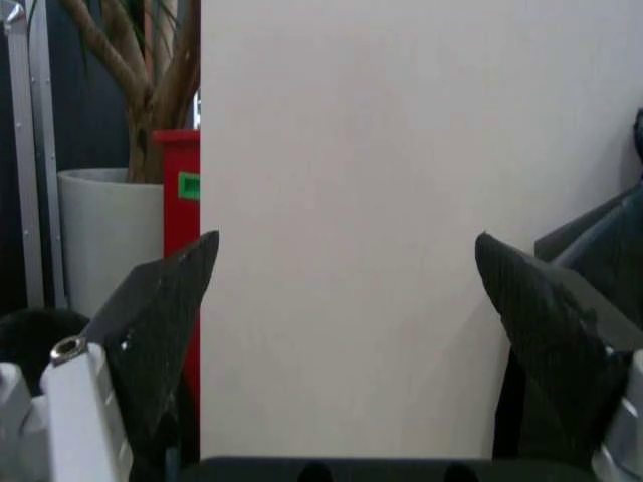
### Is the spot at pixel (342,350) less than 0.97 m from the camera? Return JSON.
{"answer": true}

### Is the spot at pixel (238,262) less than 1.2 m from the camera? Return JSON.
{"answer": true}

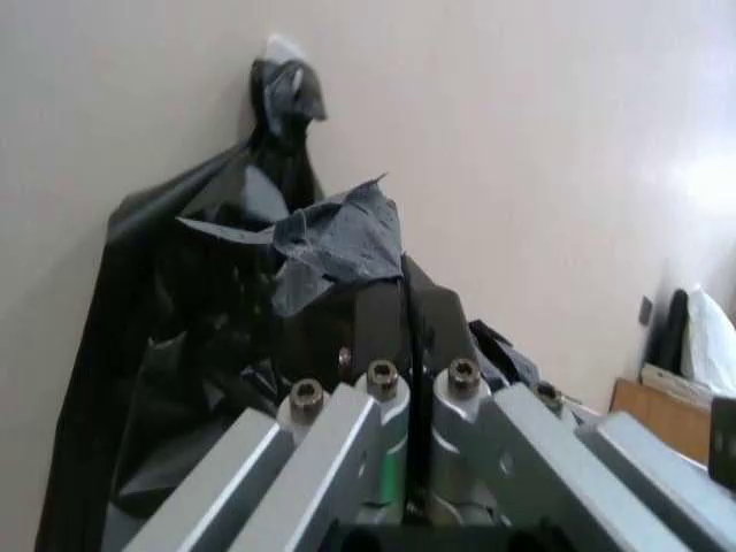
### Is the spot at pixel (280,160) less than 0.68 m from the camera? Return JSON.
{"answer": true}

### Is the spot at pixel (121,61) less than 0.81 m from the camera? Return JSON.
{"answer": true}

